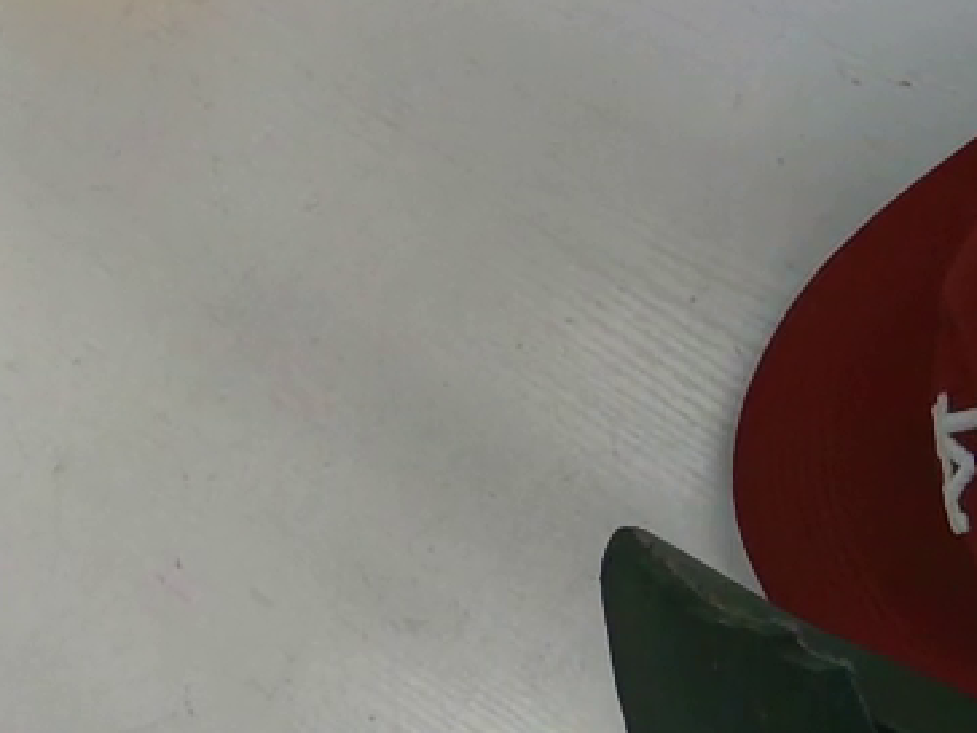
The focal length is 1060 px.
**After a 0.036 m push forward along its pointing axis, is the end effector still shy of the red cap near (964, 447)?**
Yep

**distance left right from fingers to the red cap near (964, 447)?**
Right by 5.3 in

